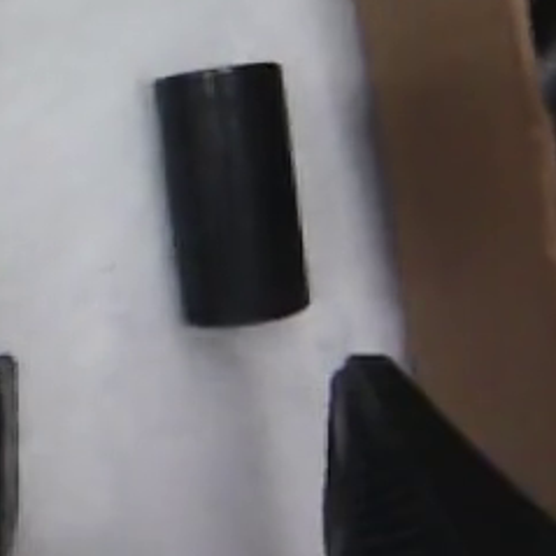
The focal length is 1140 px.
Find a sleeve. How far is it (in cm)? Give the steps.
Location: (233, 194)
Edges: (215, 67), (247, 323)
Apparent size = sqrt((247 - 215)^2 + (323 - 67)^2) = 258 px
Physical size: about 3.4 cm
Depth = focal length * physical size / apparent size = 1140 * 3.4 / 258 = 15.0 cm
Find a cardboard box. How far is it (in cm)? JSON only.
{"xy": [445, 96], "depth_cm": 14.1}
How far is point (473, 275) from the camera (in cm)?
14.0
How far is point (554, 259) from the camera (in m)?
0.12
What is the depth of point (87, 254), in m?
0.16
